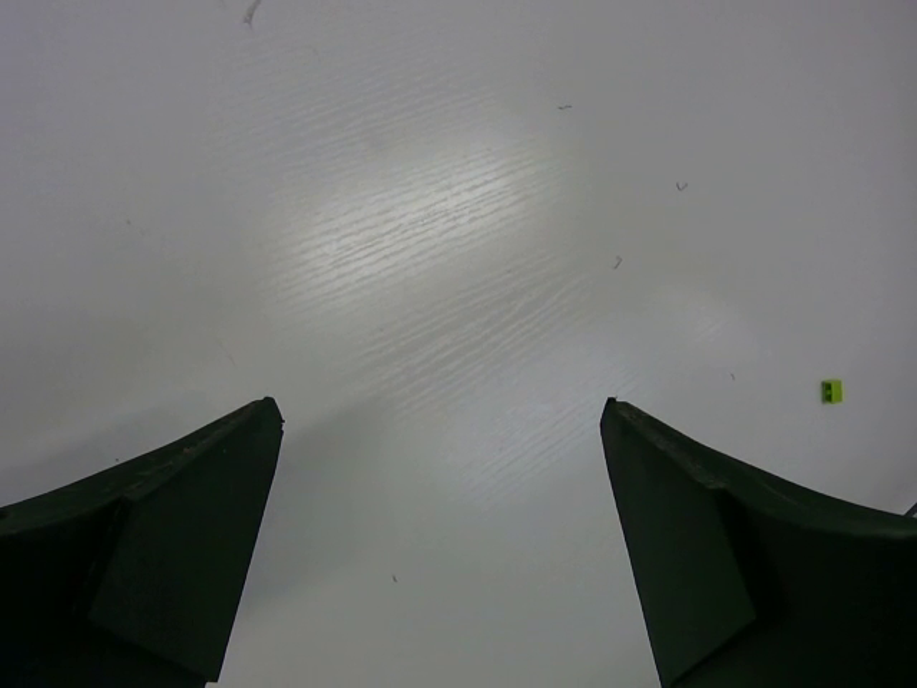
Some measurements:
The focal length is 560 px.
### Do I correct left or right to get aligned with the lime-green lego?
In the photo, the lime-green lego is found to the right of the gripper.

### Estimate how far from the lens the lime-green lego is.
The lime-green lego appears at a camera distance of 39.0 cm.

